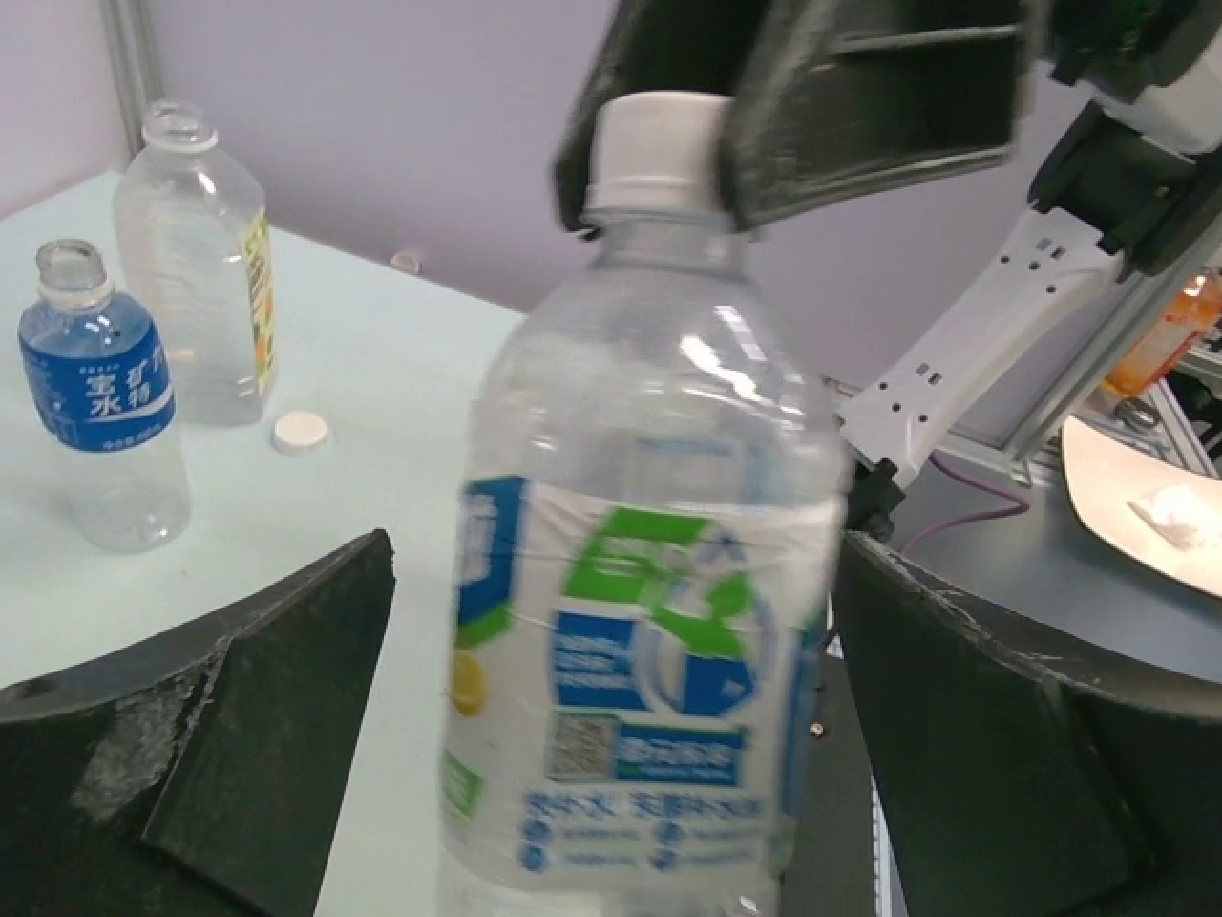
Using a camera-centered coordinate system with x right, y down, z forward, where is the blue-labelled bottle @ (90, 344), in meters? [-0.276, -0.062, 0.386]
